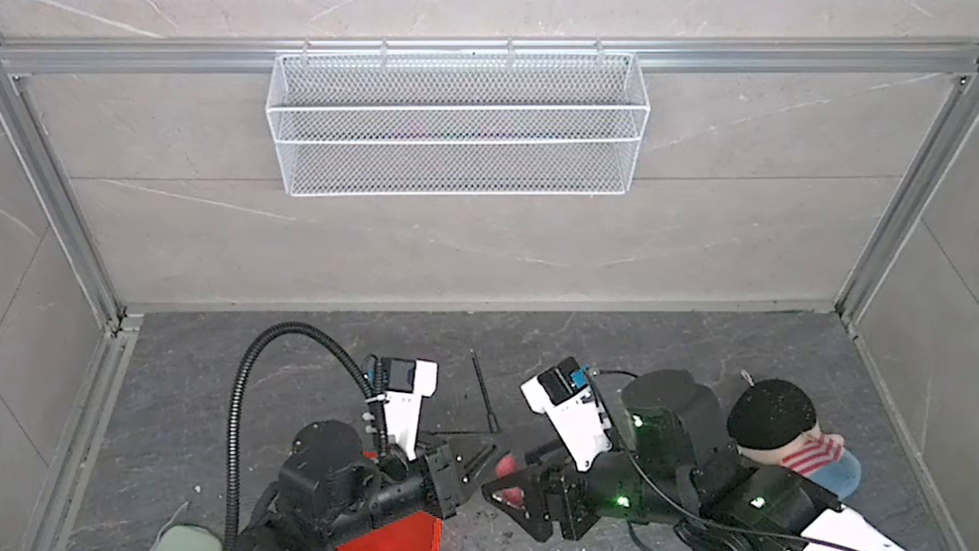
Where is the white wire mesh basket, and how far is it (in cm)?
(568, 130), 90.8 cm
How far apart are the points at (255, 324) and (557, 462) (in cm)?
70.8
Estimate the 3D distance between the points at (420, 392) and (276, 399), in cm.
47.9
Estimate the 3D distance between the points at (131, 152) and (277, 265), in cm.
26.0
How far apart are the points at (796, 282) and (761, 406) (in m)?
0.344
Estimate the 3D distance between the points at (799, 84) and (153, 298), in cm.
99.5
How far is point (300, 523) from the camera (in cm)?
63.7
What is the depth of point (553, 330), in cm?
121.1
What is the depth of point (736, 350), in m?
1.194
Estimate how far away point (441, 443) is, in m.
0.689
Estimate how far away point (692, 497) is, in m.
0.581
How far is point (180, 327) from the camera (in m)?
1.219
